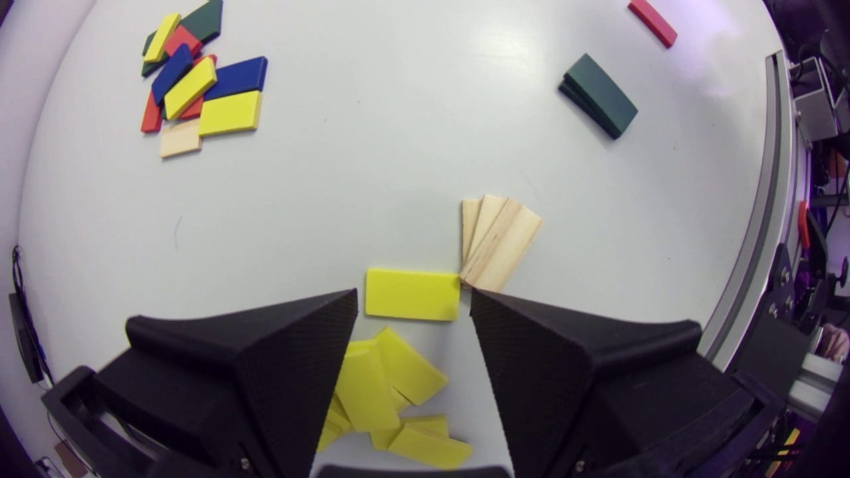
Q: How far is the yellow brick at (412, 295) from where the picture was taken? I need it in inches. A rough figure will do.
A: Around 5 in.
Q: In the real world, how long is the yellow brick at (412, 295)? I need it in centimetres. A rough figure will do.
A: Around 4 cm.
